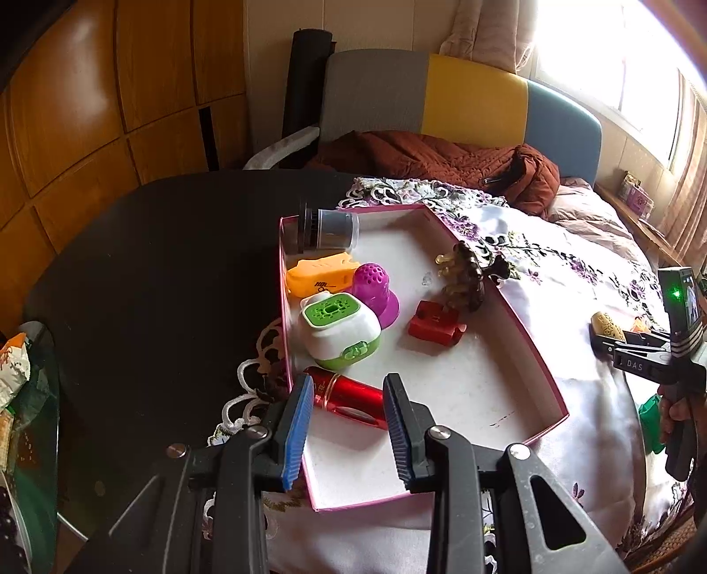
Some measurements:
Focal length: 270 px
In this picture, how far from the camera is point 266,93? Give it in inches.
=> approximately 40.2 inches
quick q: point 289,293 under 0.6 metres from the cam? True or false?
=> true
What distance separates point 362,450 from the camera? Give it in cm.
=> approximately 16.4 centimetres
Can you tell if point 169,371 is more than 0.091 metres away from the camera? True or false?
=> true
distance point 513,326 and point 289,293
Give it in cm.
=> approximately 20.6 centimetres
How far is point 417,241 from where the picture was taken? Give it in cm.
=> approximately 32.0 centimetres
